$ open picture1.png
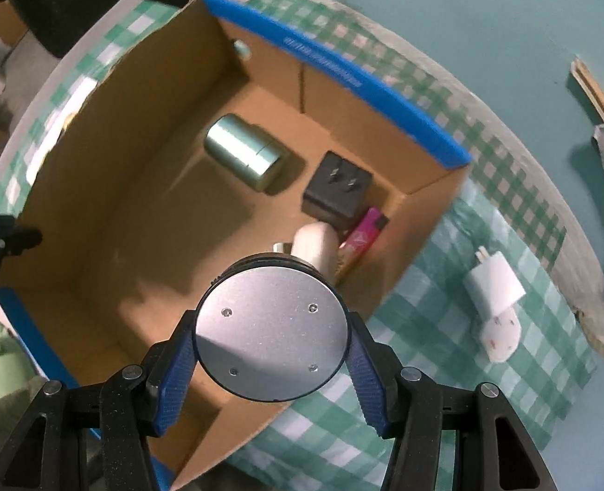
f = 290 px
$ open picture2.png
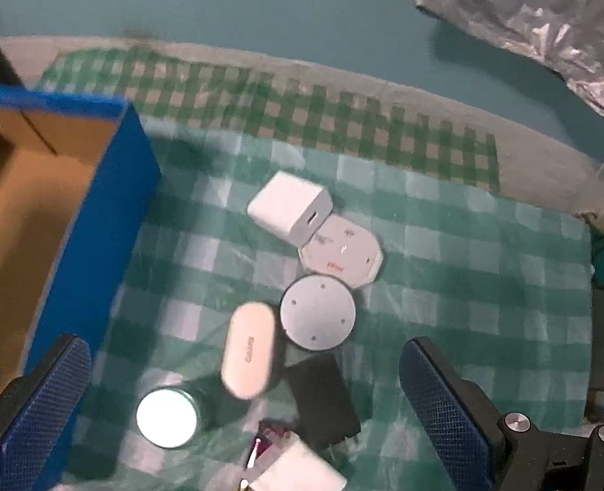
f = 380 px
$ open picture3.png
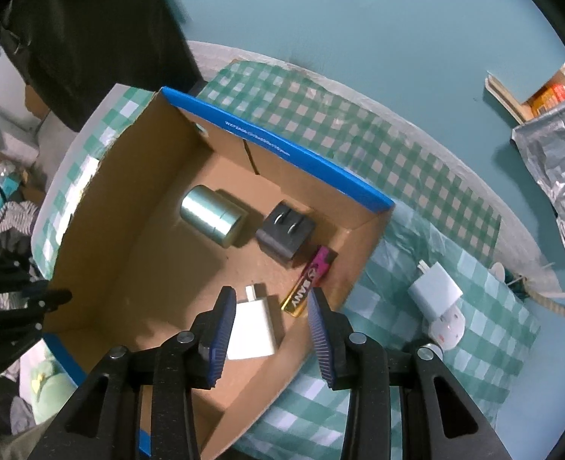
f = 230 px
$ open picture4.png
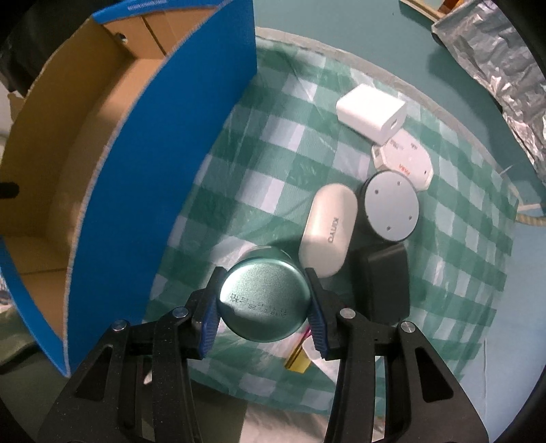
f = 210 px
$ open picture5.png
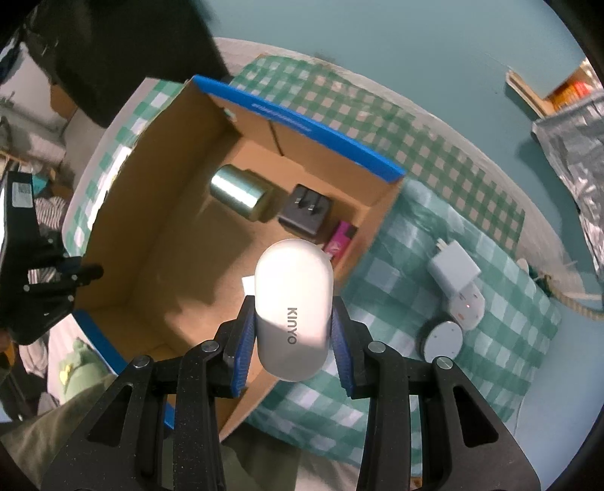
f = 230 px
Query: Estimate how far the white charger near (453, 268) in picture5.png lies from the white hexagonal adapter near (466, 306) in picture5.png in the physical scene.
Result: Estimated: 6.1 centimetres.
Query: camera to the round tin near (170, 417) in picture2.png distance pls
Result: It's roughly 21.1 centimetres from the lens.
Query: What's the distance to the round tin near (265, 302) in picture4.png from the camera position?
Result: Maybe 9.1 centimetres.
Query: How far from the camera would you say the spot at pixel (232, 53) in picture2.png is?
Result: Depth: 76.8 centimetres.
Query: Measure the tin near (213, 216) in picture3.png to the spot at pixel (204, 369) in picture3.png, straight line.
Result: Somewhere around 17.0 centimetres.
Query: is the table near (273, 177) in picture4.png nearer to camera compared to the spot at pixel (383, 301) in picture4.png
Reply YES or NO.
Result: NO
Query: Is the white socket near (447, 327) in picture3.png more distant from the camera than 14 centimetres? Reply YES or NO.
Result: YES
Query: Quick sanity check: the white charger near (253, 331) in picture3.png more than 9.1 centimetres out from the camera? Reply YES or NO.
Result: YES
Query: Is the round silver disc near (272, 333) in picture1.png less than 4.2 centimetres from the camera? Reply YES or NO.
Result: NO
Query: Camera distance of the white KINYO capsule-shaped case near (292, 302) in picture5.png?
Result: Maybe 9.9 centimetres.
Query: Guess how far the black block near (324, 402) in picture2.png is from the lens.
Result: The depth is 24.9 centimetres.
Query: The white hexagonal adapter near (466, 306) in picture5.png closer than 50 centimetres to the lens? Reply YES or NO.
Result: YES
